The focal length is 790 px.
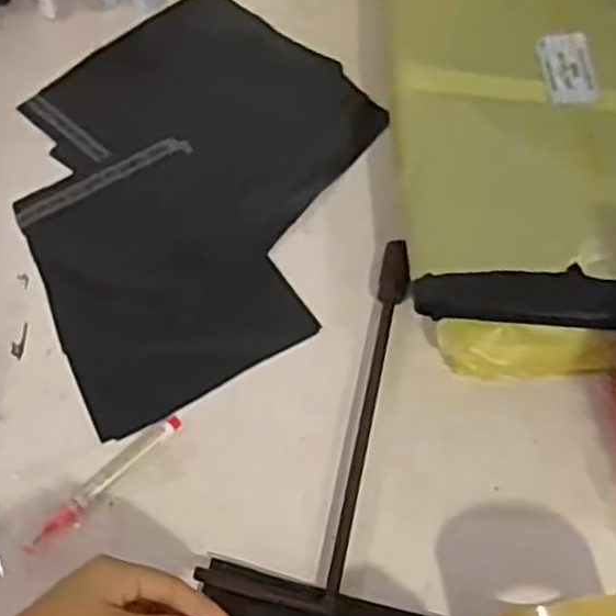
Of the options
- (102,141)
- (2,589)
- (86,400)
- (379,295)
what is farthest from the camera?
(102,141)

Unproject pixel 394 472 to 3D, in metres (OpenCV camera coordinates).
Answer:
(0.061, 0.122, 0.575)

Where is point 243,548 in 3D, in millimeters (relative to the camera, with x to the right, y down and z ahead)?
(-46, 168, 532)

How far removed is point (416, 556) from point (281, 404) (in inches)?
5.70

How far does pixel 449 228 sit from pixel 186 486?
27.5cm

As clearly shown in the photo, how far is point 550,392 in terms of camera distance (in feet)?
2.026

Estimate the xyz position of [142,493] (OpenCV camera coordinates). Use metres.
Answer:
(-0.118, 0.132, 0.537)

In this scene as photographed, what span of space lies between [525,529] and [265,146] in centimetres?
38.0

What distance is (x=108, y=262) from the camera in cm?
62.8

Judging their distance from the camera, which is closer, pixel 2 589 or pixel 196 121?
pixel 2 589

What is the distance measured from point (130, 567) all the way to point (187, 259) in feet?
0.896

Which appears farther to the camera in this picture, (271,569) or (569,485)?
(569,485)

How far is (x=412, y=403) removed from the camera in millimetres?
601

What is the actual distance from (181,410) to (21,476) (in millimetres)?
126

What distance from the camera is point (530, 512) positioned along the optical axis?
0.569m

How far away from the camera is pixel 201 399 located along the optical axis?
583 millimetres

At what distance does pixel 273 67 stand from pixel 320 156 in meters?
0.118

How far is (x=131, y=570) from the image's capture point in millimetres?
435

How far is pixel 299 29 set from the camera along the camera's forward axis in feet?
2.585

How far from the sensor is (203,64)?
0.756m

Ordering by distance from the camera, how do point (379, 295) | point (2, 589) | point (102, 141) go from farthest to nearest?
1. point (102, 141)
2. point (379, 295)
3. point (2, 589)

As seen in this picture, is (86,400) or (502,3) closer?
(86,400)

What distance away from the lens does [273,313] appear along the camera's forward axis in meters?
0.625
